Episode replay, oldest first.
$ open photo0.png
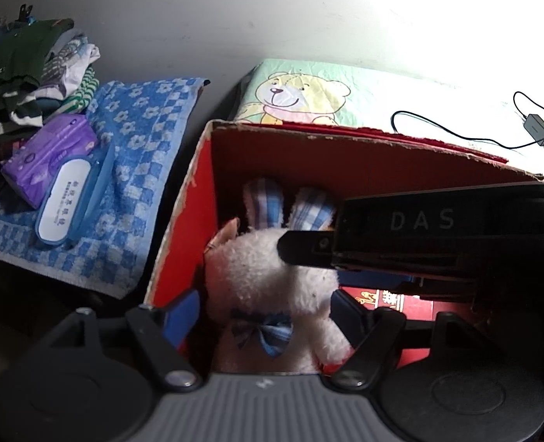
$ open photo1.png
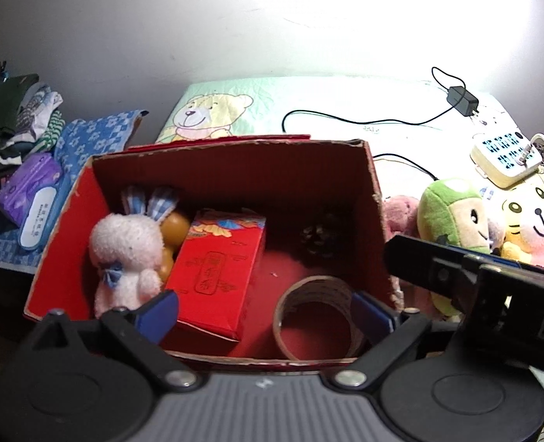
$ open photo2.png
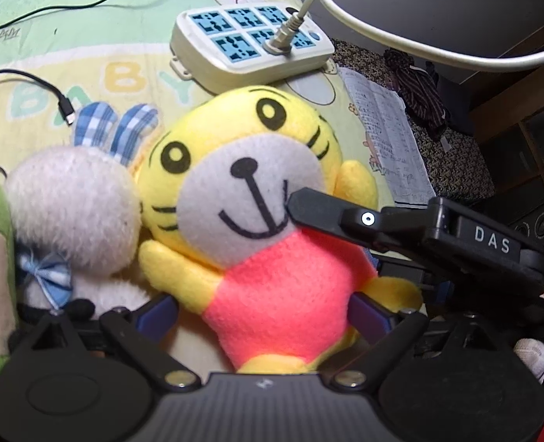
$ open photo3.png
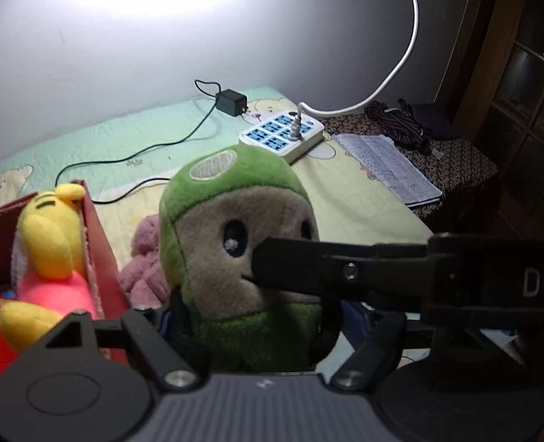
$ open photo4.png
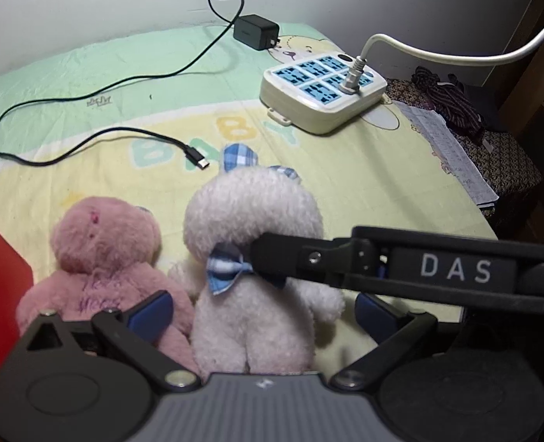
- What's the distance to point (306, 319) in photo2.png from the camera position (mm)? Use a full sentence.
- The distance from the camera to point (306, 319) in photo2.png is 129 millimeters.
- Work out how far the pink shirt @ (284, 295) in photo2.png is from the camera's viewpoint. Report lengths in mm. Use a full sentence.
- The distance between the lens and the pink shirt @ (284, 295) in photo2.png is 129 millimeters.
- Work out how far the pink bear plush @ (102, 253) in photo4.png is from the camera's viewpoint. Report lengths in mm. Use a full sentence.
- Looking through the camera, the pink bear plush @ (102, 253) in photo4.png is about 129 millimeters away.
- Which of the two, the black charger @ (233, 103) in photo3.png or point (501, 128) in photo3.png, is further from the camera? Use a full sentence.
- For the black charger @ (233, 103) in photo3.png versus point (501, 128) in photo3.png, the deeper object is point (501, 128) in photo3.png.
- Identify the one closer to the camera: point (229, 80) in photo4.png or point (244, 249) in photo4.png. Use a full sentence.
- Between point (229, 80) in photo4.png and point (244, 249) in photo4.png, the one that comes first in depth is point (244, 249) in photo4.png.
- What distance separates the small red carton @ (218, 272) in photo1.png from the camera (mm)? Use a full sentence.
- From the lens, the small red carton @ (218, 272) in photo1.png is about 269 millimeters away.
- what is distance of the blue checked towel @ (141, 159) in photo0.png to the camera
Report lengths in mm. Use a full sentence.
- The blue checked towel @ (141, 159) in photo0.png has a depth from the camera of 362 millimeters.
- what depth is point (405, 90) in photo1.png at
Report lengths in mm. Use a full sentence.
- The camera depth at point (405, 90) in photo1.png is 527 millimeters.
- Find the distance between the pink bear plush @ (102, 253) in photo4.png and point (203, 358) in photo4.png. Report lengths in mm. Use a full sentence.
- As the crow flies, the pink bear plush @ (102, 253) in photo4.png to point (203, 358) in photo4.png is 75 millimeters.
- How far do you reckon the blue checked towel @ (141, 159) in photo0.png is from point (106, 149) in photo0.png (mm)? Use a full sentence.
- Between the blue checked towel @ (141, 159) in photo0.png and point (106, 149) in photo0.png, the distance is 74 millimeters.
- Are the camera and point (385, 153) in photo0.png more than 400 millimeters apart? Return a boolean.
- false
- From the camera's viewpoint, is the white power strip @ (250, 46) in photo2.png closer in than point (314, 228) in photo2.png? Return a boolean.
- false
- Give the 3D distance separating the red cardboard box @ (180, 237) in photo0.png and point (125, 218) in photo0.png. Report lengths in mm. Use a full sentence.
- The distance of the red cardboard box @ (180, 237) in photo0.png from point (125, 218) in photo0.png is about 203 millimeters.
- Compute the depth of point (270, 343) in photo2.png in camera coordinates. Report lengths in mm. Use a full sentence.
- Along the camera's viewing axis, point (270, 343) in photo2.png is 129 millimeters out.
